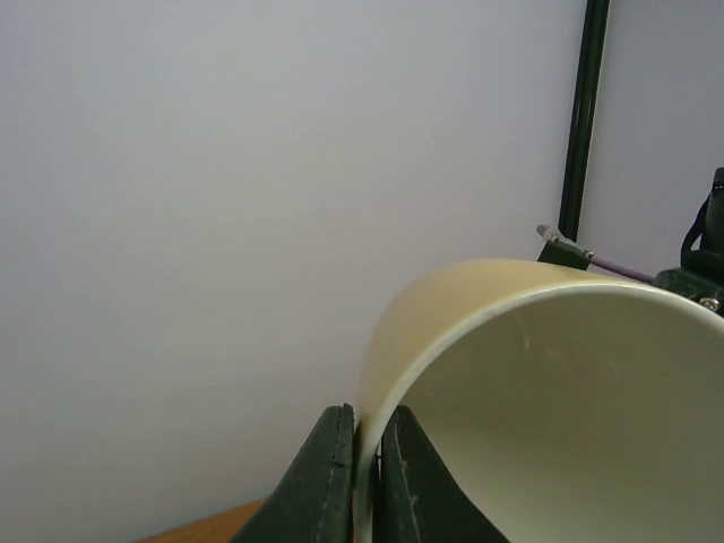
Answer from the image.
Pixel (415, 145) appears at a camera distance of 69.6 cm.
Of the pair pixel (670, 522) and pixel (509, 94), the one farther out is pixel (509, 94).
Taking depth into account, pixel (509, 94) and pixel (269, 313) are 57.2 cm apart.
